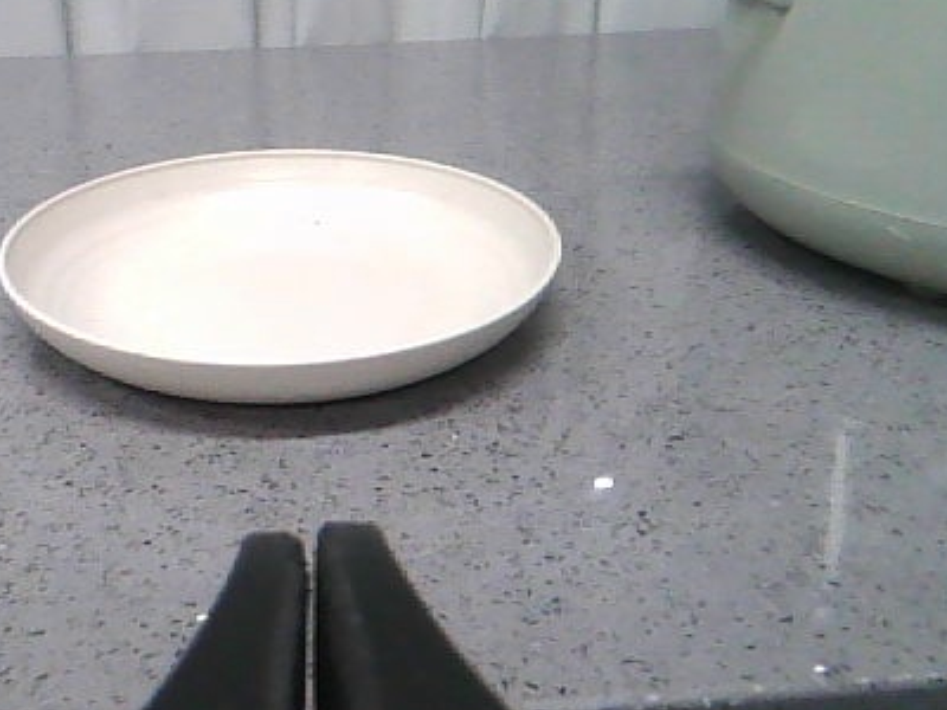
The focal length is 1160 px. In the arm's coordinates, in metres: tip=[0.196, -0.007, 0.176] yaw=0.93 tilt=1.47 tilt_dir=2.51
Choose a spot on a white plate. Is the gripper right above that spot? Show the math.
White plate: pixel (275, 273)
Going straight down, the gripper lands: below the picture
Gap right in the picture ≈ -0.011 m
Gap up in the picture ≈ 0.305 m
Picture right, in the arm's axes = (cos(yaw), sin(yaw)) = (cos(0.93), sin(0.93)) = (0.598, 0.802)
Picture up, in the arm's axes = (-sin(yaw), cos(yaw)) = (-0.802, 0.598)
Move = gap right × picture right + gap up × picture up = -0.011 × (0.598, 0.802) + 0.305 × (-0.802, 0.598) = (-0.251, 0.174) m
New position = tip + move = (0.196, -0.007) + (-0.251, 0.174) = (-0.055, 0.167) m
Length of the move = √((-0.251)² + 0.174²) = 0.305 m
Lined up (within 0.02 m)? 0.305 ≥ 0.02, so no
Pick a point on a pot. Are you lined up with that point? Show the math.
Pot: pixel (903, 114)
Going straight down, the gripper lands: below the picture
Gap right in the picture ≈ 0.194 m
Gap up in the picture ≈ 0.270 m
Picture right, in the arm's axes = (cos(yaw), sin(yaw)) = (cos(0.93), sin(0.93)) = (0.598, 0.802)
Picture up, in the arm's axes = (-sin(yaw), cos(yaw)) = (-0.802, 0.598)
Move = gap right × picture right + gap up × picture up = 0.194 × (0.598, 0.802) + 0.270 × (-0.802, 0.598) = (-0.101, 0.317) m
New position = tip + move = (0.196, -0.007) + (-0.101, 0.317) = (0.095, 0.310) m
Length of the move = √((-0.101)² + 0.317²) = 0.333 m
Lined up (within 0.02 m)? 0.333 ≥ 0.02, so no
